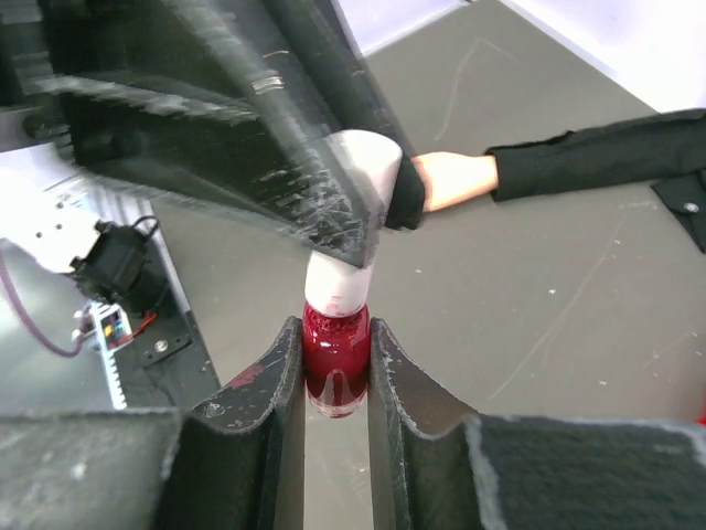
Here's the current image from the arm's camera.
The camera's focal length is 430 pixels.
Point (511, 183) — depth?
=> 554 millimeters.
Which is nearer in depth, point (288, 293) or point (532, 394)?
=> Point (532, 394).
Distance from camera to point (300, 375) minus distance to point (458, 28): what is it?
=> -651 millimeters.
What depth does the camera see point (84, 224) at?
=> 459 millimeters.
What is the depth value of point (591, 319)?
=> 493 millimeters.
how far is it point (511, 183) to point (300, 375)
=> 512 millimeters.
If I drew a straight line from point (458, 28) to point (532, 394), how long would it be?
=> 637 millimeters.
